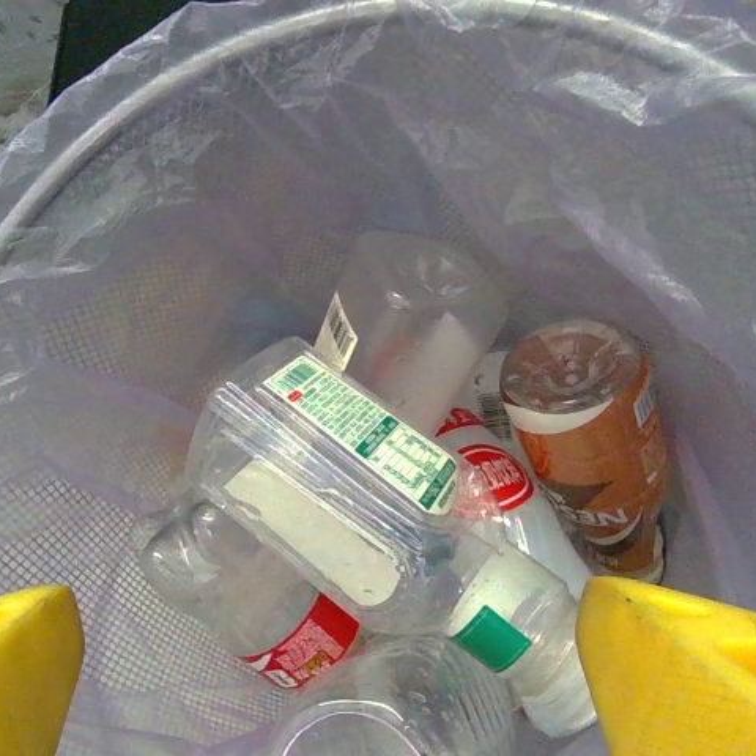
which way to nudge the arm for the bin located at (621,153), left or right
right
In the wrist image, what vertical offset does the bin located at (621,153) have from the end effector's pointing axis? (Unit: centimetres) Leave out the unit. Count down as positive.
-5.8
